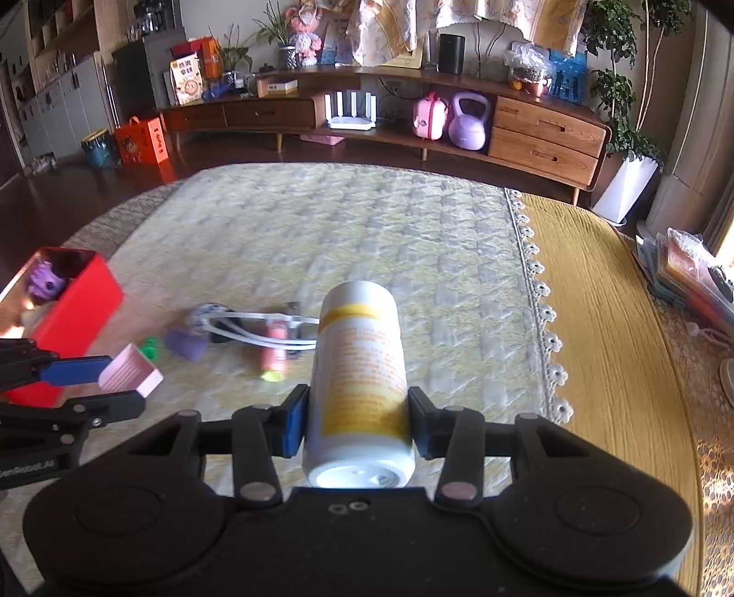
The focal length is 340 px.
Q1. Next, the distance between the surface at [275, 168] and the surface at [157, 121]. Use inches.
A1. Estimated: 75.6 in.

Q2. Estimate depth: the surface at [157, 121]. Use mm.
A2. It's roughly 1637 mm from the lens.

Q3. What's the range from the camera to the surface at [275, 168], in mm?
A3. 476 mm or so.

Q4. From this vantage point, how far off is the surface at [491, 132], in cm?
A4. Its depth is about 123.9 cm.

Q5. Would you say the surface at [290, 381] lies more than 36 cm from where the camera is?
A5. no

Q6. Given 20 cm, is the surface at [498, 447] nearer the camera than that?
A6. yes

